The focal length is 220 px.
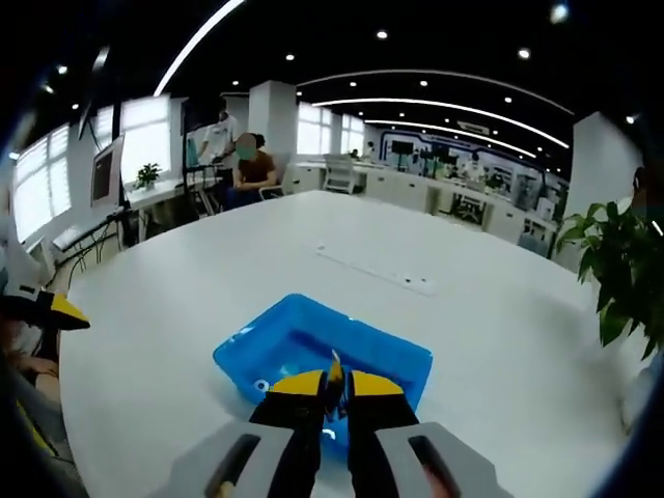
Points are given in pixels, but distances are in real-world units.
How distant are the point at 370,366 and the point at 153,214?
308.7 cm

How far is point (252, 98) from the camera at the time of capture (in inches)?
125.72

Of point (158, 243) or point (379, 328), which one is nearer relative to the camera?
point (379, 328)

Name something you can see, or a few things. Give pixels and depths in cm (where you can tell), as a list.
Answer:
- container (312,316): 24.2 cm
- tweezers (334,365)

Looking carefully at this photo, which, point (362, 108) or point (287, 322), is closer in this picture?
point (287, 322)

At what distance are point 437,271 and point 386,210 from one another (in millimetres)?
462

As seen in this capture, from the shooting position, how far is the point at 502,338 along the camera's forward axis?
0.25 meters

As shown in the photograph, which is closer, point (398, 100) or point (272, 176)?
point (272, 176)

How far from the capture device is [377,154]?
5195 mm

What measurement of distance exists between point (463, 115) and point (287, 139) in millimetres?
3694

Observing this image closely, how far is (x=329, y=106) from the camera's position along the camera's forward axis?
451.1cm

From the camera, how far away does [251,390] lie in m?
0.15

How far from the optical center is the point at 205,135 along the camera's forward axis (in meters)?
2.00

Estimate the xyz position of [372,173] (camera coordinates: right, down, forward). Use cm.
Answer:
(45.5, -105.9, 241.6)

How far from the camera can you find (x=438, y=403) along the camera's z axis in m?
0.18

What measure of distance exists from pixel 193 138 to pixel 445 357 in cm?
200.1

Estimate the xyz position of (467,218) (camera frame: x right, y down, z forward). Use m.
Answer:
(2.693, -0.912, 3.802)

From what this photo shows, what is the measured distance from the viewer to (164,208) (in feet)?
6.79
